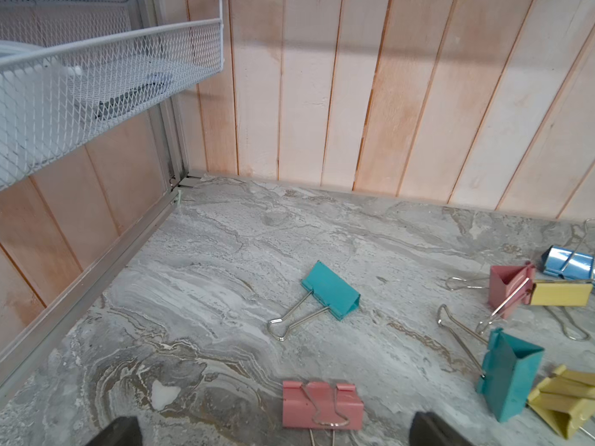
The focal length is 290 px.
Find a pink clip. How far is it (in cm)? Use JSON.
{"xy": [318, 406], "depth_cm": 18.4}
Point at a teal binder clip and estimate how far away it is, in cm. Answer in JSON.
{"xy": [323, 284], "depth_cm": 26.1}
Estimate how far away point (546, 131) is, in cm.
34.4
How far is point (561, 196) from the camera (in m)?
0.38
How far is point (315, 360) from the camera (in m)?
0.22
